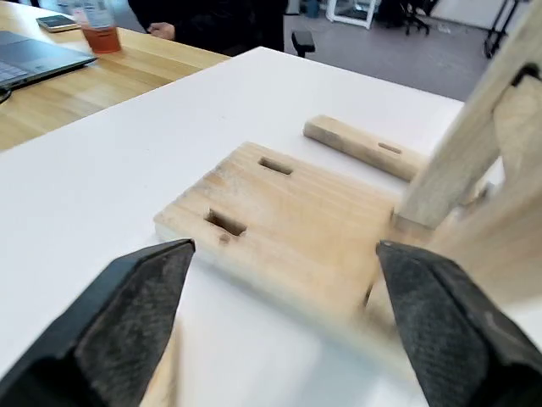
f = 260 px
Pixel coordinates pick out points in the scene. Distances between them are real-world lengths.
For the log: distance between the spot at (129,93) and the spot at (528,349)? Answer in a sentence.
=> Measured in 3D, the distance from the spot at (129,93) to the spot at (528,349) is 54.2 cm.
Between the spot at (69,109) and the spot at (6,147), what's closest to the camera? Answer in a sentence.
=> In the comparison between the spot at (69,109) and the spot at (6,147), the closer to the camera is the spot at (6,147).
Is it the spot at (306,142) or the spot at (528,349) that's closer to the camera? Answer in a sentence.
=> When the spot at (306,142) and the spot at (528,349) are compared by distance to the camera, the closer is the spot at (528,349).
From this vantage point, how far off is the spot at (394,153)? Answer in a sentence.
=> The picture puts the spot at (394,153) at a depth of 30.6 cm.
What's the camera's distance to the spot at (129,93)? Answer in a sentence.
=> The camera is separated from the spot at (129,93) by 43.0 cm.
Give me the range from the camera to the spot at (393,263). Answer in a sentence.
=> The spot at (393,263) lies at roughly 8.6 cm from the camera.
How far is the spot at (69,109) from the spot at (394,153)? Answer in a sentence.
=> The distance from the spot at (69,109) to the spot at (394,153) is 46.6 cm.
